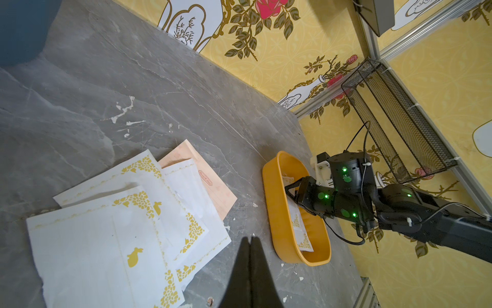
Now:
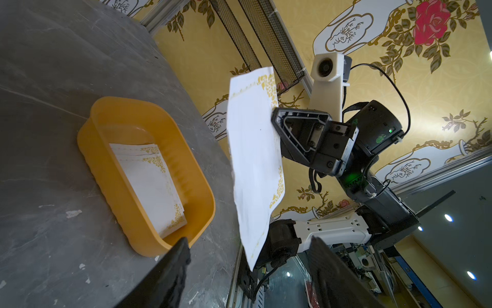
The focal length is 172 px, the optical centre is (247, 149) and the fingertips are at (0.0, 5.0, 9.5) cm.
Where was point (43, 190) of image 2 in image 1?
[249, 187]
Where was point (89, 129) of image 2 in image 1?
[271, 165]
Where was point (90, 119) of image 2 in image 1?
[274, 160]
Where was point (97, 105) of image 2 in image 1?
[279, 153]
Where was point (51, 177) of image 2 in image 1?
[252, 184]
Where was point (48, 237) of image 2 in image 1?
[247, 210]
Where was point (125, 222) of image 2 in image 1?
[275, 224]
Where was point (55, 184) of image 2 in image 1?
[252, 187]
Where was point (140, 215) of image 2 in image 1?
[288, 223]
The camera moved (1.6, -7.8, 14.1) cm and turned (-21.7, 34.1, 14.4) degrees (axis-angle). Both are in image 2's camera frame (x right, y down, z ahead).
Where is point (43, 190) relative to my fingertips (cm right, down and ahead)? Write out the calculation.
In image 1: (249, 187)
Lens distortion: small
Without the rotation = (249, 187) rotated by (21.7, -34.1, -14.4) degrees = (137, 133)
Shift in x = 137 - 43 = 94 px
Pixels from centre = 137 - 247 = -110 px
Depth = (focal length * move right - pixels from centre * move ahead) / shift = (172 * 1.6 - (-110) * 14.1) / 94 = (275.2 - (-1551)) / 94 = 1826.2 / 94 = 19.4 cm
Right of the camera ≈ -23.1 cm
Down from the camera ≈ 4.4 cm
From the fingertips = (right, down, depth) - fingertips = (-23.1, 4.4, 19.4) - (0.0, 5.0, 9.5) = (-23.1, -0.6, 9.9) cm
Would closing now pinch that exact spot? no
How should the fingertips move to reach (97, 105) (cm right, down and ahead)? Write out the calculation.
In image 1: (279, 153)
Lens distortion: small
Without the rotation = (279, 153) rotated by (21.7, -34.1, -14.4) degrees = (161, 86)
Shift in x = 161 - 97 = 64 px
Pixels from centre = 161 - 247 = -86 px
Depth = (focal length * move right - pixels from centre * move ahead) / shift = (172 * 1.6 - (-86) * 14.1) / 64 = (275.2 - (-1212.6)) / 64 = 1487.8 / 64 = 23.2 cm
Right of the camera ≈ -20.4 cm
Down from the camera ≈ -5.5 cm
From the fingertips = (right, down, depth) - fingertips = (-20.4, -5.5, 23.2) - (0.0, 5.0, 9.5) = (-20.4, -10.5, 13.7) cm
Would closing now pinch that exact spot? no
